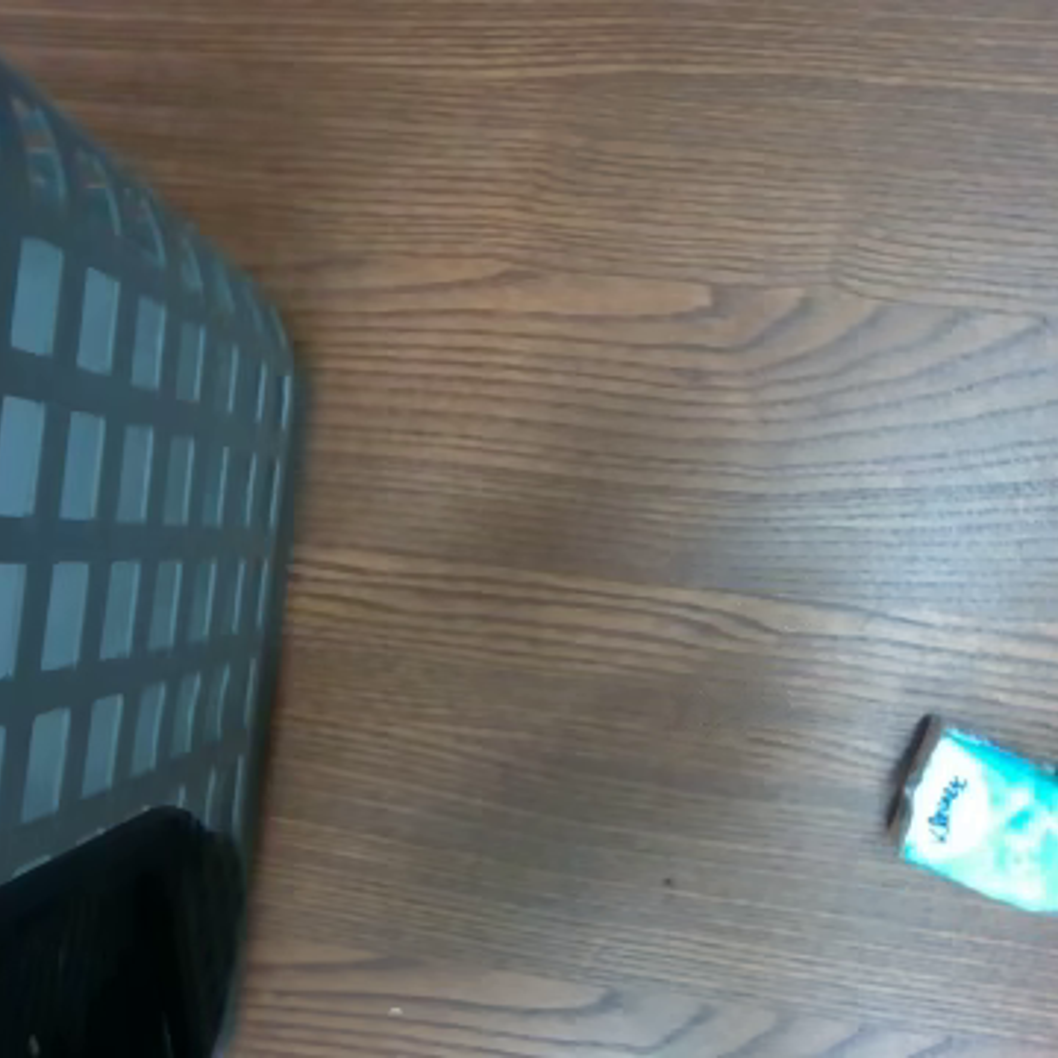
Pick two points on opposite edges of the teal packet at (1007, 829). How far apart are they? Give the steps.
True size ≈ 5.0 cm
Opposite edges: (981, 893), (1034, 765)
Size in pixels = √((1034 - 981)² + (893 - 765)²) = 139 px
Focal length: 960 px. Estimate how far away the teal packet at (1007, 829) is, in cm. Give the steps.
Depth = focal length · true size / size in pixels = 960 · 5.0 / 139 = 34.5 cm
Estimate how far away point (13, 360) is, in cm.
20.1
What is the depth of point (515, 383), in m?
0.391
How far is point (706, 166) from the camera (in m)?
0.387
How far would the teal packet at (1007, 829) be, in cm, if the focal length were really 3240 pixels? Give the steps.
Depth = focal length · true size / size in pixels = 3240 · 5.0 / 139 = 116.5 cm
